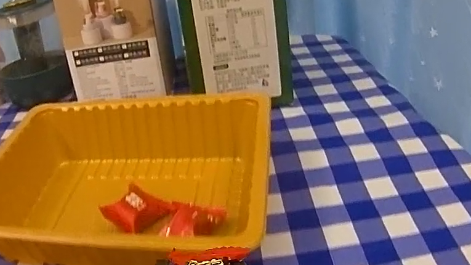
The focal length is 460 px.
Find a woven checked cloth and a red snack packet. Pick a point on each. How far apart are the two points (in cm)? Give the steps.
Woven checked cloth: pixel (380, 207), depth ≈ 40.0 cm
Red snack packet: pixel (133, 212), depth ≈ 39.9 cm
Difference across the image ≈ 22.3 cm
Depth difference = 40.0 - 39.9 = 0.1 cm
Straight-line distance = √(difference across the image² + depth difference²) = √(22.3² + 0.1²) = 22.3 cm
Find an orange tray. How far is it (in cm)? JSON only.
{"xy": [69, 159], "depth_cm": 52.5}
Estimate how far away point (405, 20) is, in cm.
78.6
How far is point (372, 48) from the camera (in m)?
0.83
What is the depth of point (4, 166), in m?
0.44
